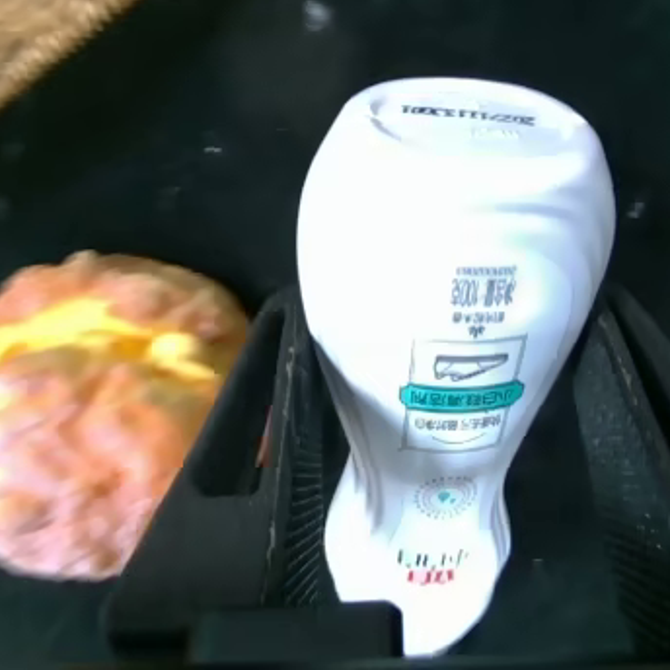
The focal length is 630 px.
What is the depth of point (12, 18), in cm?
14.0
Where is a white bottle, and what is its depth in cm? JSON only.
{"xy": [454, 219], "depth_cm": 8.7}
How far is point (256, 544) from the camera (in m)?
0.073
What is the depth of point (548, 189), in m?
0.089
